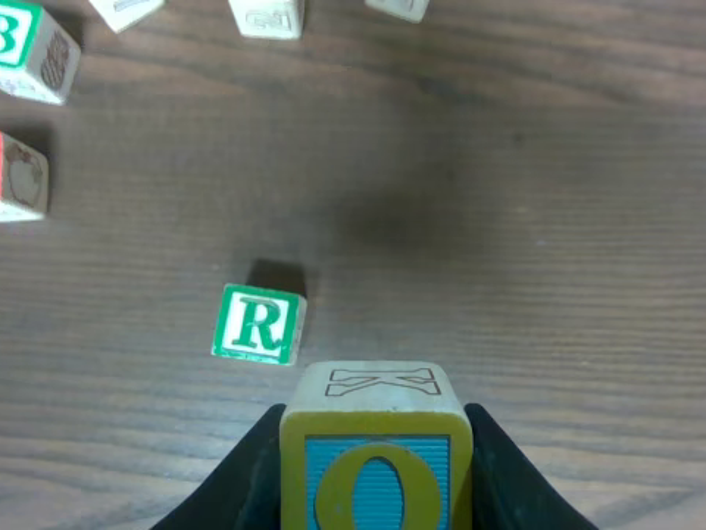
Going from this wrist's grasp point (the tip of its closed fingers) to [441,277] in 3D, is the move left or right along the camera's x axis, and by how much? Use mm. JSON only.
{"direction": "right", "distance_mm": 39}

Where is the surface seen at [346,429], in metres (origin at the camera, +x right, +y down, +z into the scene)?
(-0.001, 0.025, 0.074)

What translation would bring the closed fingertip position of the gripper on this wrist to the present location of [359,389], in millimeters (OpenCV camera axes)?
(-1, -12, -10)

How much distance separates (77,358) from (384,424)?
0.623 feet

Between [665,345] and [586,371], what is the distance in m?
0.040

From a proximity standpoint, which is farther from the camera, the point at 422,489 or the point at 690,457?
the point at 690,457

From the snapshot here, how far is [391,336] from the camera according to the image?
216mm

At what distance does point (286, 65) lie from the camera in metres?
0.232

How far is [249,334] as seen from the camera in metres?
0.185

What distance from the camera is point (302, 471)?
0.075 metres

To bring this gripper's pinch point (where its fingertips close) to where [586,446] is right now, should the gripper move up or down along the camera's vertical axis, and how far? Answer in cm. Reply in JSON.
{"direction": "down", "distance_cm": 4.8}

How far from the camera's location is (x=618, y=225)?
22.2cm

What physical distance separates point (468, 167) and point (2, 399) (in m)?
0.234

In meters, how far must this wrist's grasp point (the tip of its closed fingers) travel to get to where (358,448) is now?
0.022

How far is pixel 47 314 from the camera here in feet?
0.710

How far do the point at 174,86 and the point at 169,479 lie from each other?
18.0cm

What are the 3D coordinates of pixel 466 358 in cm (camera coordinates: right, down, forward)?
(5.2, 4.2, 21.4)

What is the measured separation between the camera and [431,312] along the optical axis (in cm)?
21.7

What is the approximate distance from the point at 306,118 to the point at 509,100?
9.9cm

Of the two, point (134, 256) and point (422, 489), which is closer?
point (422, 489)

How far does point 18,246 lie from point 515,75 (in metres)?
0.247

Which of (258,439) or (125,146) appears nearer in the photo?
(258,439)

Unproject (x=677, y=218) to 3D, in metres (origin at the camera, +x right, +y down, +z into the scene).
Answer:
(0.155, -0.022, 0.223)

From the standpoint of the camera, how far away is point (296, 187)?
0.224m

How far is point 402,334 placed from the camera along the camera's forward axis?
0.216m
